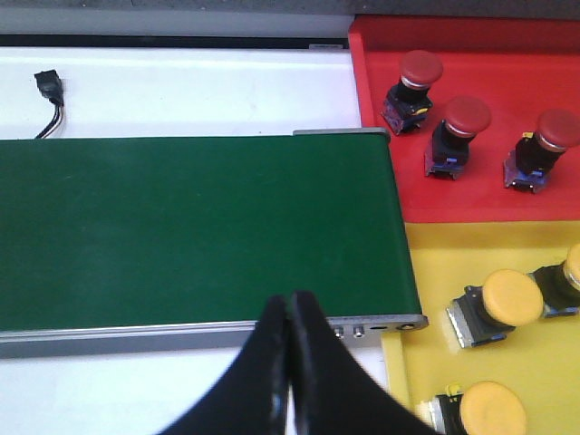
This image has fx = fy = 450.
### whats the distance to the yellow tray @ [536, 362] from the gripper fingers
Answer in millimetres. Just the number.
307

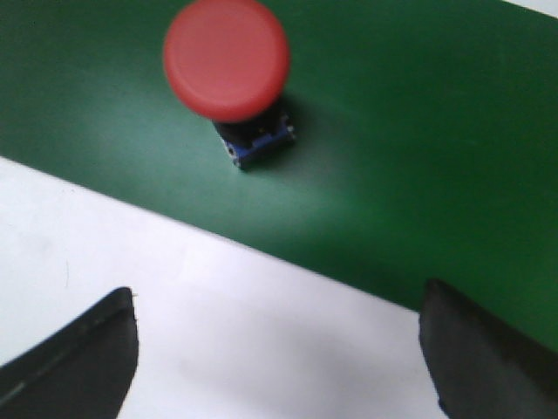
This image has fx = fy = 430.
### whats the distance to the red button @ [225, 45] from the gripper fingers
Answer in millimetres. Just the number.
81

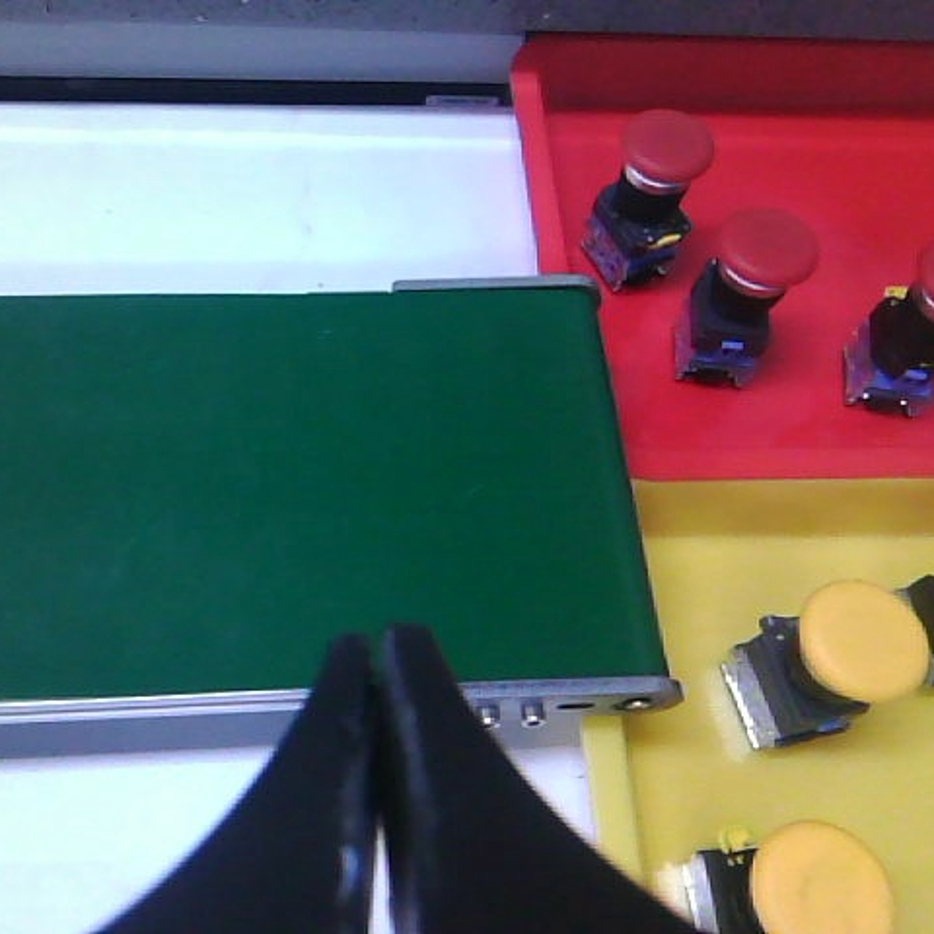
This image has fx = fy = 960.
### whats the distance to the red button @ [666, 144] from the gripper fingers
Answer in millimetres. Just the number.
336

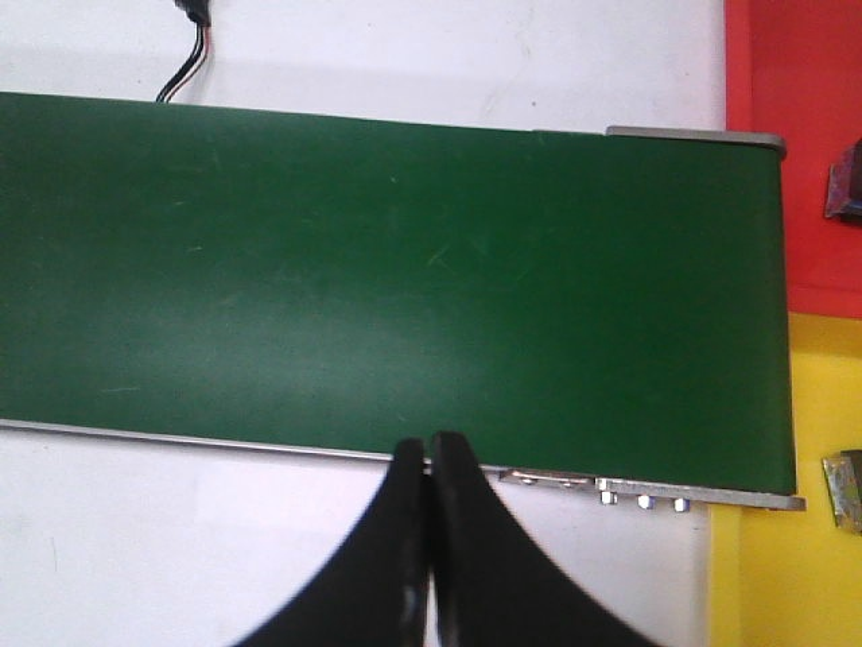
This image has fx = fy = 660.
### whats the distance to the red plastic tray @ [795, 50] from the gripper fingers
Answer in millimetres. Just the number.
384

